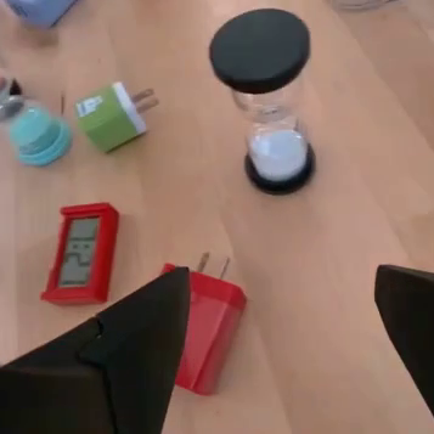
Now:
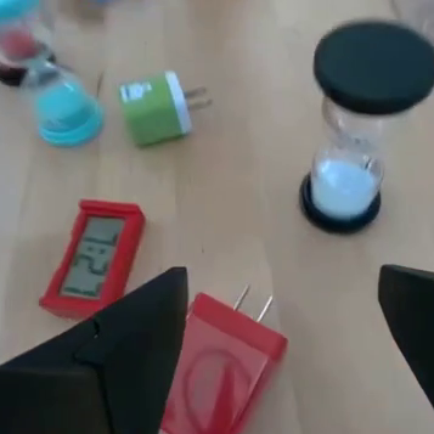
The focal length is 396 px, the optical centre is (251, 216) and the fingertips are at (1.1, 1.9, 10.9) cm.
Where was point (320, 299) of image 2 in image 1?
[272, 251]
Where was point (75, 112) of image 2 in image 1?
[44, 134]
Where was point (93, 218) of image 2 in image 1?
[74, 220]
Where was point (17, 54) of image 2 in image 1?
out of view
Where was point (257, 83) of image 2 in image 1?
[198, 74]
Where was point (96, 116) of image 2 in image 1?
[63, 133]
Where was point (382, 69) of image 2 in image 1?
[266, 50]
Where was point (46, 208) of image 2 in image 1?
[36, 220]
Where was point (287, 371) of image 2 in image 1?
[252, 317]
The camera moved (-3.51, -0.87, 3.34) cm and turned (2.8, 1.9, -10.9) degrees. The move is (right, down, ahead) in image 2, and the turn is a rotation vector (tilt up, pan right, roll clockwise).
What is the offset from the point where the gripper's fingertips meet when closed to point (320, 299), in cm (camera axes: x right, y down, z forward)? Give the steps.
In image 1: (272, 251)
Lens distortion: small
With the camera's turn undone = (272, 251) rotated by (-2.8, -1.9, 10.9) degrees = (250, 273)
Disparity in x = 250 - 320 = -70 px
Pixels from centre = 250 - 251 = -1 px
Depth = (focal length * move right - pixels from centre * move ahead) / disparity = (396 * (-3.51) - (-1) * 3.34) / (-70) = (-1389.96 - (-3.34)) / (-70) = -1386.62 / (-70) = 19.8 cm
Right of the camera = (x - centre x) * depth / focal length = (320 - 251) * 19.8 / 396 = 3.5 cm
Down from the camera = (y - centre y) * depth / focal length = (299 - 216) * 19.8 / 396 = 4.2 cm
Offset = (right, down, depth) - fingertips = (3.5, 4.2, 19.8) - (1.1, 1.9, 10.9) = (2.4, 2.3, 8.9) cm
Is that point where the fingertips would close? no
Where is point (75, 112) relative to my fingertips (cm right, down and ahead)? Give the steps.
In image 1: (44, 134)
Lens distortion: small
With the camera's turn undone = (44, 134) rotated by (-2.8, -1.9, 10.9) degrees = (47, 114)
Disparity in x = 47 - 75 = -28 px
Pixels from centre = 47 - 251 = -204 px
Depth = (focal length * move right - pixels from centre * move ahead) / disparity = (396 * (-3.51) - (-204) * 3.34) / (-28) = (-1389.96 - (-681.36)) / (-28) = -708.6 / (-28) = 25.3 cm
Right of the camera = (x - centre x) * depth / focal length = (75 - 251) * 25.3 / 396 = -11.2 cm
Down from the camera = (y - centre y) * depth / focal length = (112 - 216) * 25.3 / 396 = -6.6 cm
Offset = (right, down, depth) - fingertips = (-11.2, -6.6, 25.3) - (1.1, 1.9, 10.9) = (-12.3, -8.5, 14.4) cm
Is that point where the fingertips would close? no
